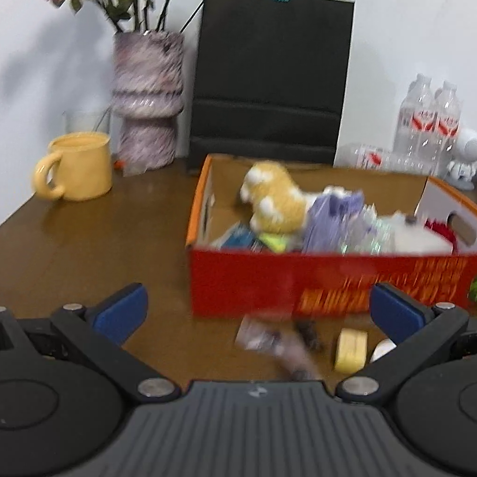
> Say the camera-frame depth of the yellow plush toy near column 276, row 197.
The camera is 37.9 cm from the yellow plush toy near column 276, row 197.
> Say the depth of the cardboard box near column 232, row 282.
The camera is 25.6 cm from the cardboard box near column 232, row 282.
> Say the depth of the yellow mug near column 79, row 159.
The camera is 43.0 cm from the yellow mug near column 79, row 159.
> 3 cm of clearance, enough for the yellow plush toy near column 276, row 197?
no
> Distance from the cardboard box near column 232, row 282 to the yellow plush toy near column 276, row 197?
Estimated: 14.4 cm.
